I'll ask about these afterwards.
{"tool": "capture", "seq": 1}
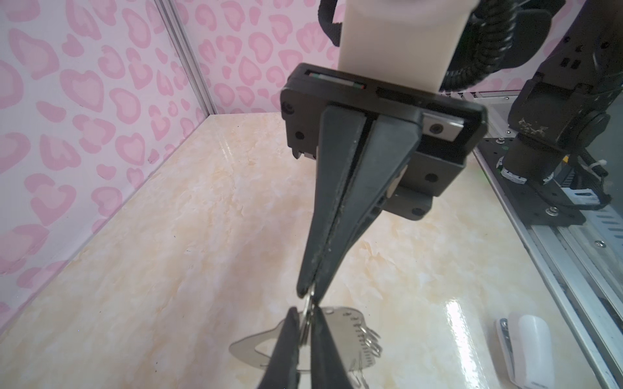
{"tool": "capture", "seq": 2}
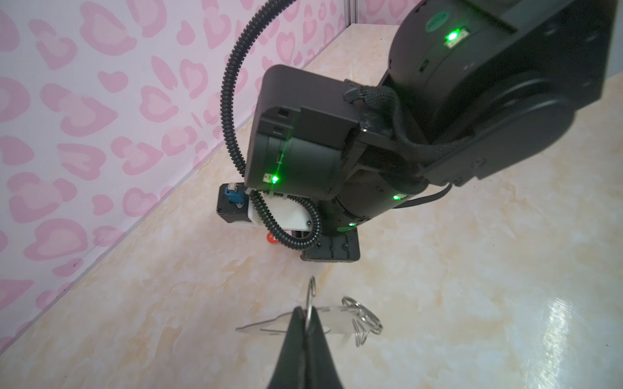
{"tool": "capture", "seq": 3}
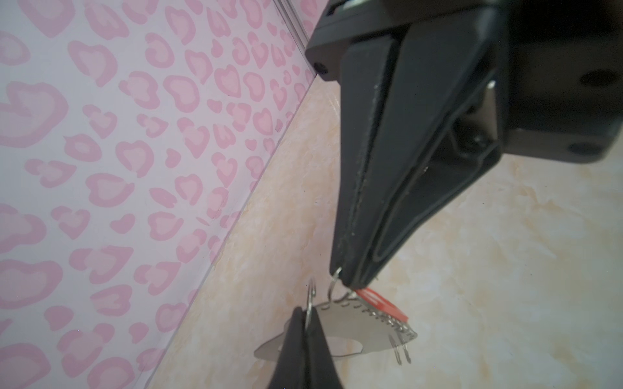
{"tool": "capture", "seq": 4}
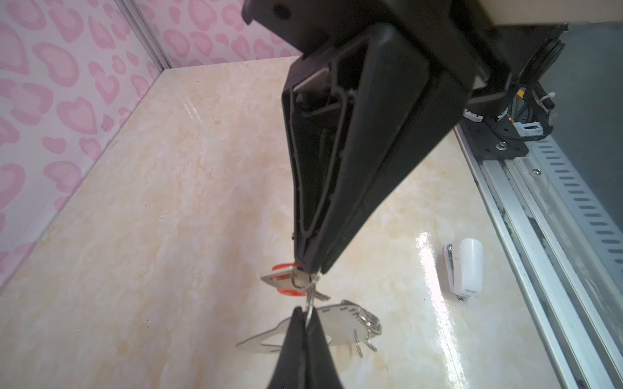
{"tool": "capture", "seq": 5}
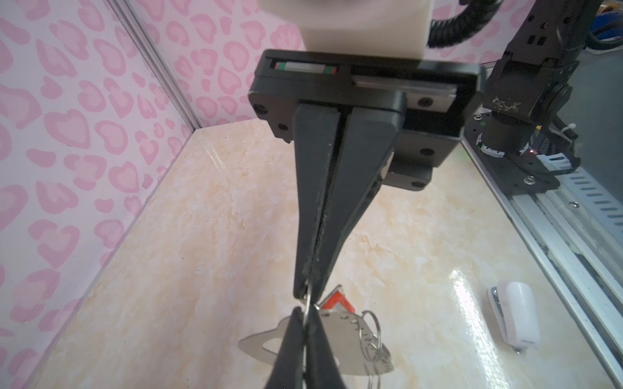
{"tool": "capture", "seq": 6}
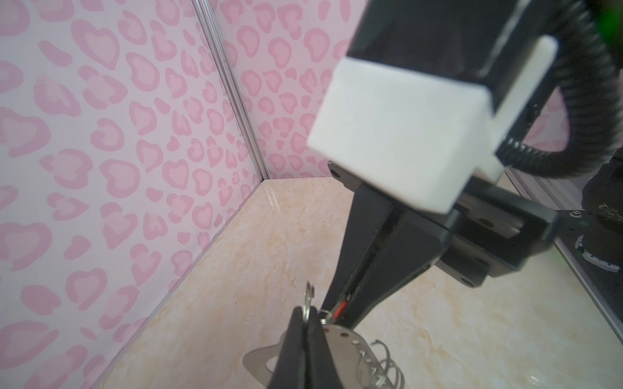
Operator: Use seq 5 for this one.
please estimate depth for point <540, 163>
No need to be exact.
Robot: It's 35 centimetres away.
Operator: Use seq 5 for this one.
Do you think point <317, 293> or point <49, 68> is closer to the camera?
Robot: Pretty sure it's point <317, 293>.
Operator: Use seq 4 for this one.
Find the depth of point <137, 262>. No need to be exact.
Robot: The depth is 32 centimetres.
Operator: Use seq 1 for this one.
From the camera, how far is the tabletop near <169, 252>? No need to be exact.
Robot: It's about 36 centimetres away.
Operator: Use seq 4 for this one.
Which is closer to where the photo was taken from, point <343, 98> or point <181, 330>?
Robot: I'd say point <343, 98>.
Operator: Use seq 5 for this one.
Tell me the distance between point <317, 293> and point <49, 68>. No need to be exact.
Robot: Roughly 62 centimetres.
